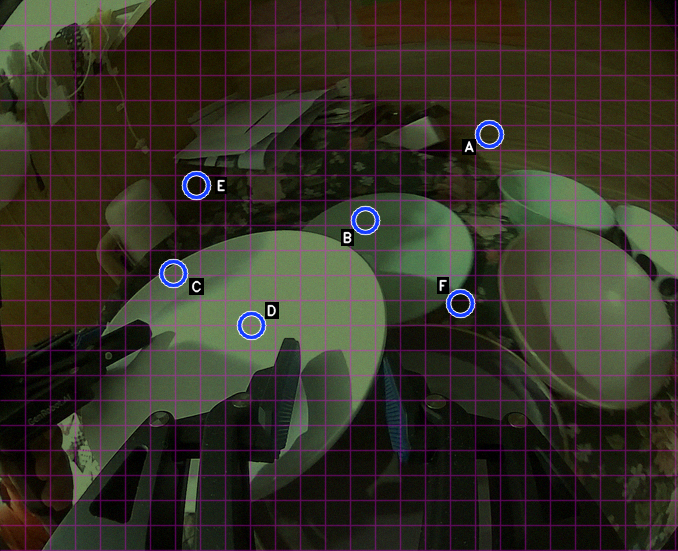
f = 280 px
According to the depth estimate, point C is 197 millimeters from the camera.
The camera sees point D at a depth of 158 millimeters.
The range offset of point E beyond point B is 68 millimeters.
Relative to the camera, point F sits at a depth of 214 millimeters.
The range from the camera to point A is 294 millimeters.
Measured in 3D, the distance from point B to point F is 155 millimeters.
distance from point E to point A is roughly 437 millimeters
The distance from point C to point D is 96 millimeters.
